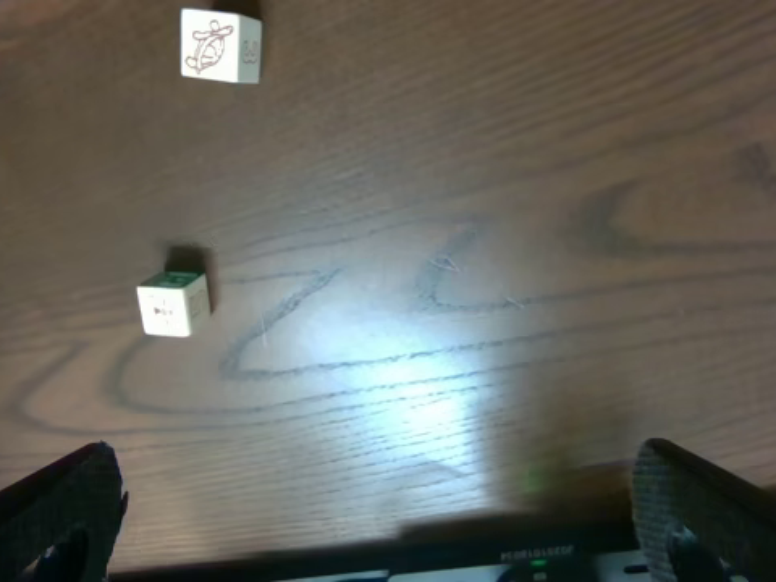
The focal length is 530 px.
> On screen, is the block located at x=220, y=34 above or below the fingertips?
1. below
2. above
2
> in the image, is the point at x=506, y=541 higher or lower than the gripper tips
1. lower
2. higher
1
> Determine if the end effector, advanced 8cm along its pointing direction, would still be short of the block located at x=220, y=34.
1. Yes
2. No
1
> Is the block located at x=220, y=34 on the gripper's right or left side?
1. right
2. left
2
